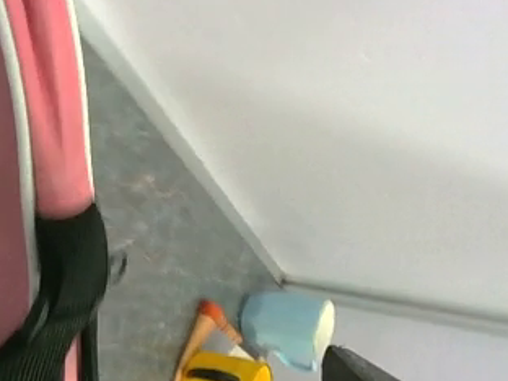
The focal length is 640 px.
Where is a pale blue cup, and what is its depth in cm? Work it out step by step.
Position in the image: (285, 323)
Opposite edges: (241, 310), (329, 339)
Size in the image = √((329 − 241)² + (339 − 310)²) = 93 px
Real size ≈ 12.2 cm
Depth = focal length × real size / size in the image = 640 × 12.2 / 93 = 84.0 cm
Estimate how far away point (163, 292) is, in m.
0.677
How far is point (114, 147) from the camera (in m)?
0.553
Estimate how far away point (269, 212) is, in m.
0.821
